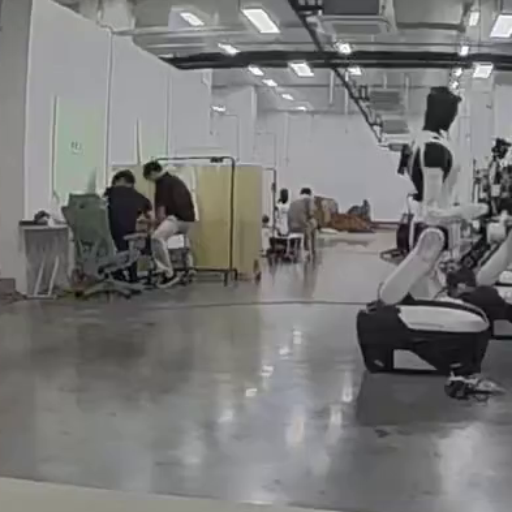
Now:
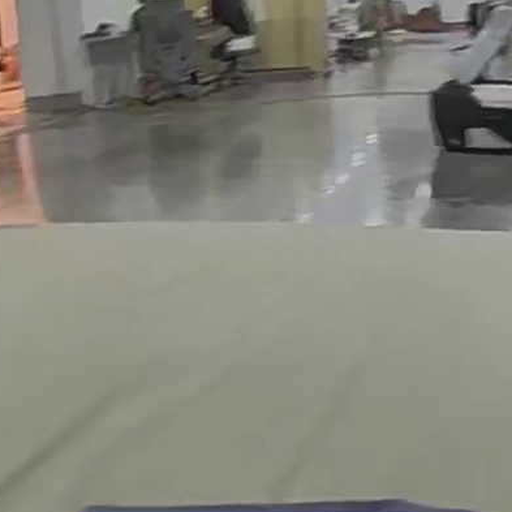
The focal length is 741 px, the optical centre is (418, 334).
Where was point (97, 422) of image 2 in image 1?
out of view
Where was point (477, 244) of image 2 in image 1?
out of view
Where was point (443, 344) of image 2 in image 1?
out of view
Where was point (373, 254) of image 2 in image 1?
out of view
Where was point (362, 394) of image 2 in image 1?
out of view
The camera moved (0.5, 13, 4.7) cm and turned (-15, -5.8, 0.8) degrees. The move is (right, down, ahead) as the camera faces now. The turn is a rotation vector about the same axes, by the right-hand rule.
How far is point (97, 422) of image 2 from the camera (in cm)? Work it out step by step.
Match in image 1: out of view, so can't triangulate
Depth by eye ~ 56.3 cm
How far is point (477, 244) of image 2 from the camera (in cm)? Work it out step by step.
Match in image 1: out of view, so can't triangulate
Depth by eye ~ 99.6 cm
